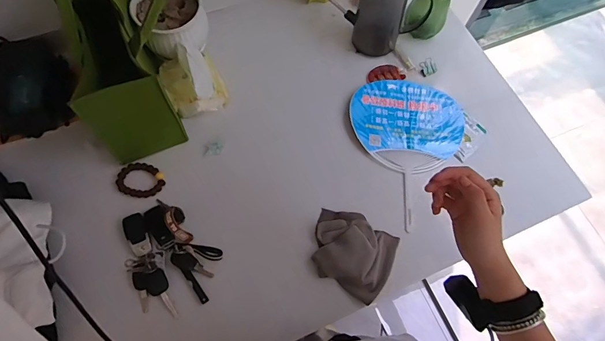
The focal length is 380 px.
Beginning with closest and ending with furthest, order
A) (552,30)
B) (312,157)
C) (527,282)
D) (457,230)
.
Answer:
(457,230), (312,157), (527,282), (552,30)

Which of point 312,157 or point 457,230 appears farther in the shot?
point 312,157

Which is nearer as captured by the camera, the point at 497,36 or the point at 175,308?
the point at 175,308

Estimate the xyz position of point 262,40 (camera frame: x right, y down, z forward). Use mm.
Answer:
(-89, -294, 851)

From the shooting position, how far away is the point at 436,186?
441mm

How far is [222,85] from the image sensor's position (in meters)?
0.738

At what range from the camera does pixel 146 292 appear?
0.606 metres

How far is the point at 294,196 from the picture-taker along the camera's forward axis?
703 millimetres

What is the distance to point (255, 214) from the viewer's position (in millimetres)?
700

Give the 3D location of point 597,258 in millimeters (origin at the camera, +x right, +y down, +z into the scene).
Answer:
(1276, 380, 1626)

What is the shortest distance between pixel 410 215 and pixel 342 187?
13.4cm

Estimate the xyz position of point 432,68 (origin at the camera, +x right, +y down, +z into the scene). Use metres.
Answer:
(0.274, -0.216, 0.796)

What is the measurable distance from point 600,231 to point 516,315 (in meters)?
1.612

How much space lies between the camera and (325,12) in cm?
87.1

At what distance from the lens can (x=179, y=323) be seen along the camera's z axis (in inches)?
23.52

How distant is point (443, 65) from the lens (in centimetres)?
79.3

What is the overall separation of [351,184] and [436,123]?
0.218 metres

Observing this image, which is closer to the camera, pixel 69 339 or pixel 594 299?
pixel 69 339

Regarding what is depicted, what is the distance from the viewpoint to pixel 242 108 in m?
0.740

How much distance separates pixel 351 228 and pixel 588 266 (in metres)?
1.544

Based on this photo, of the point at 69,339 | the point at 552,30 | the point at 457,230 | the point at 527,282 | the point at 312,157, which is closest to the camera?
the point at 457,230

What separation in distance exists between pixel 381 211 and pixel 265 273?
0.238 metres

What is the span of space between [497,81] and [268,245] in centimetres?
58.0
